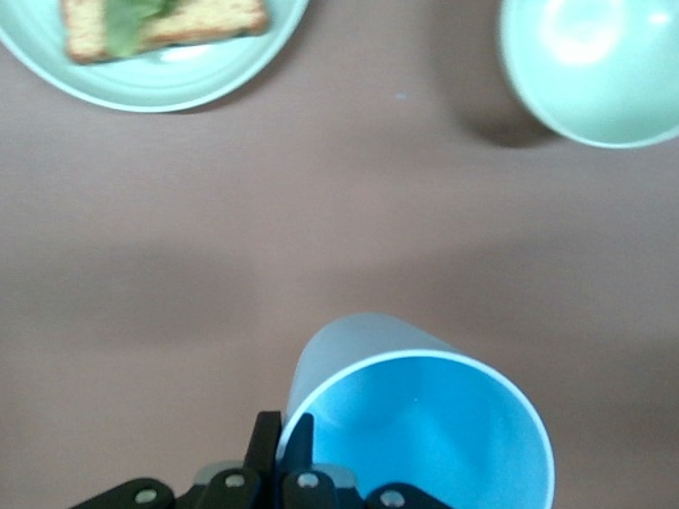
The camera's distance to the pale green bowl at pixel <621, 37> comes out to 0.312 meters.
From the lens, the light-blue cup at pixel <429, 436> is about 0.203 meters away.
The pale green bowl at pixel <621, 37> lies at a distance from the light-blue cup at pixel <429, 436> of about 0.264 meters.
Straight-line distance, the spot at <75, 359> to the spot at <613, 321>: 0.386 meters.
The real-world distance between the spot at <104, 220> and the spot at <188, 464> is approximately 0.195 meters.
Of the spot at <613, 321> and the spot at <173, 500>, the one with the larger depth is the spot at <613, 321>.
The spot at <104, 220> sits 0.331 meters from the camera.
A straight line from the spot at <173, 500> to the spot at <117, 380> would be 0.283 meters long.
